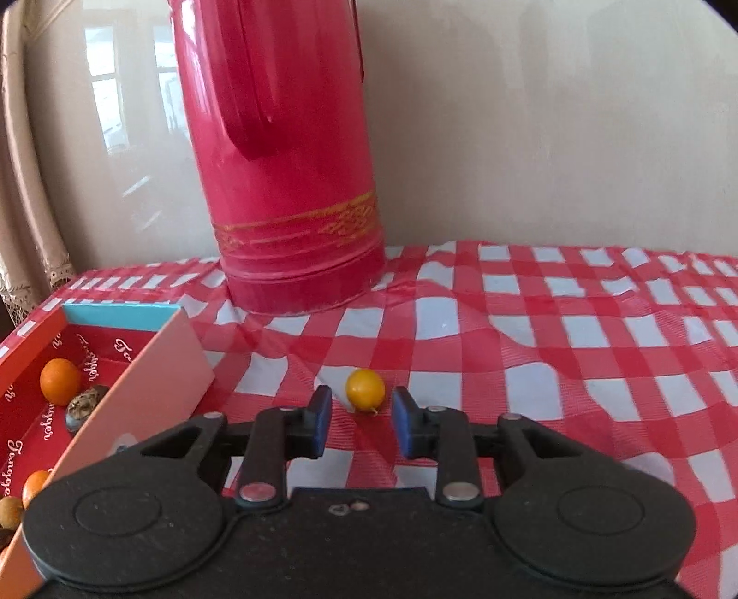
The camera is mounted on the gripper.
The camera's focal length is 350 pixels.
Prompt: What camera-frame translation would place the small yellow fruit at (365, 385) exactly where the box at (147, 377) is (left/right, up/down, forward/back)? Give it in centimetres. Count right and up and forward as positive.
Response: [-11.1, 0.3, -2.0]

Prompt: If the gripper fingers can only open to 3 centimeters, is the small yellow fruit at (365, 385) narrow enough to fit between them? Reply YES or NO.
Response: YES

